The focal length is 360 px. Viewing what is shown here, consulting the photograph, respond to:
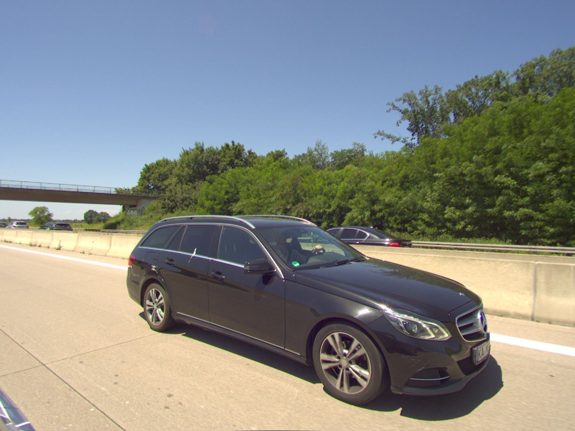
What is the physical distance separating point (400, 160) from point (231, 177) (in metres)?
28.6

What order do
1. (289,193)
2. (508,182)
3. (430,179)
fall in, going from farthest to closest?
(289,193)
(430,179)
(508,182)

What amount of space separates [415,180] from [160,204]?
4127cm

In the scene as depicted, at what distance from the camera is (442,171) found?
28.2m

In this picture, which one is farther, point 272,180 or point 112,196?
point 112,196

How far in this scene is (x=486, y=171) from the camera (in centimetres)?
2488

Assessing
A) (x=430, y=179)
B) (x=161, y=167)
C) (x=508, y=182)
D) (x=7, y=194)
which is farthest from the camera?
(x=161, y=167)

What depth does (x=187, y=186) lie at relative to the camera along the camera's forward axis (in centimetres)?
6096

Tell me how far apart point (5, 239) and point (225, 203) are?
26.3 meters

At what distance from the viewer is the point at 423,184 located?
104 feet

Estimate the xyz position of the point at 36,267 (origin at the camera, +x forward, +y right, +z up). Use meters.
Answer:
(11.05, -7.88, -1.59)

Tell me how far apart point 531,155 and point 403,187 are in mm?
9631

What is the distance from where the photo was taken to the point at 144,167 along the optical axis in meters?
76.0

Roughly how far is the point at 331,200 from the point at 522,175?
1575 cm

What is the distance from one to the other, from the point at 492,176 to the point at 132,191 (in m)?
67.1

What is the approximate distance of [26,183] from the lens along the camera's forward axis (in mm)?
53180

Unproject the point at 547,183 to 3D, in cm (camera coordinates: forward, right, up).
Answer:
(2417, 1715, 206)

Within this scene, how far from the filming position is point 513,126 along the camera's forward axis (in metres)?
25.2

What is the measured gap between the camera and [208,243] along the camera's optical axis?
6318mm

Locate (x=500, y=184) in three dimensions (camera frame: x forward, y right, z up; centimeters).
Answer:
(2522, 1473, 210)

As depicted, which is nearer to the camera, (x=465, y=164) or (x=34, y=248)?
(x=34, y=248)

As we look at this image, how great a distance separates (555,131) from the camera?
23.2 meters

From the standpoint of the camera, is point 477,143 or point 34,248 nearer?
point 34,248
